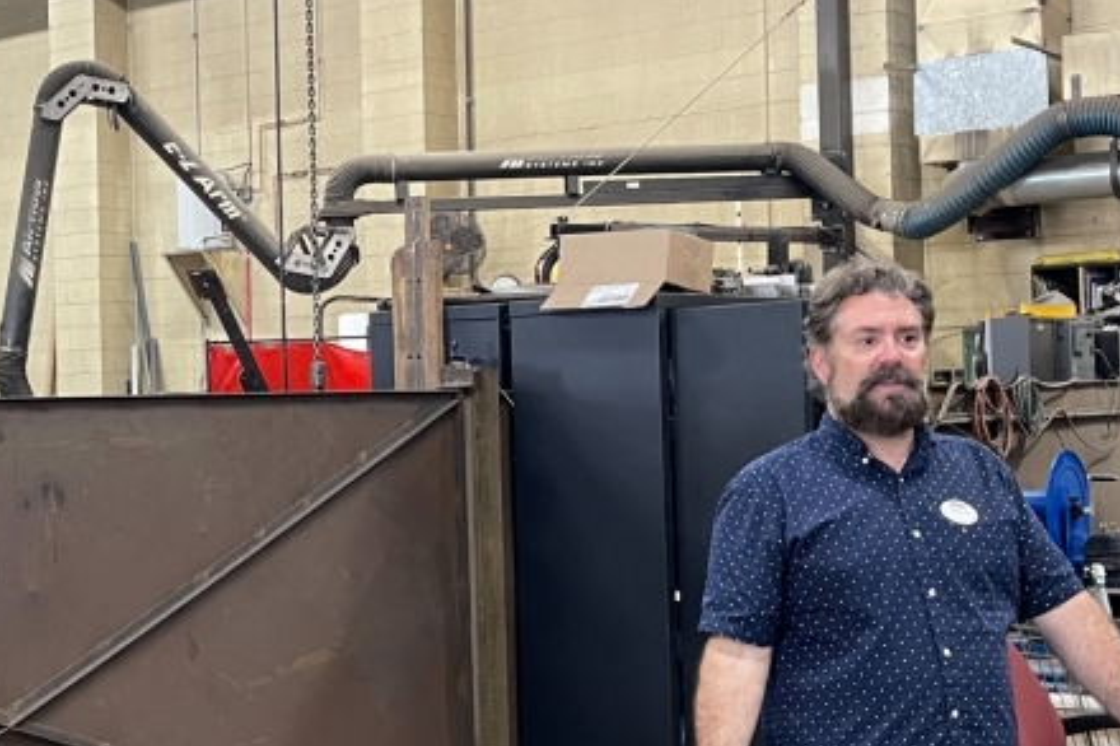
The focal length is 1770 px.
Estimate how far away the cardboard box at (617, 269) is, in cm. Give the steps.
Opposite edges: (553, 270), (712, 266)
Actual size ≈ 35.9 cm
Size in pixels = sqrt((712 - 553)^2 + (270 - 266)^2) = 159 px
Distance from the camera = focal length * actual size / size in pixels = 1770 * 35.9 / 159 = 399.6 cm
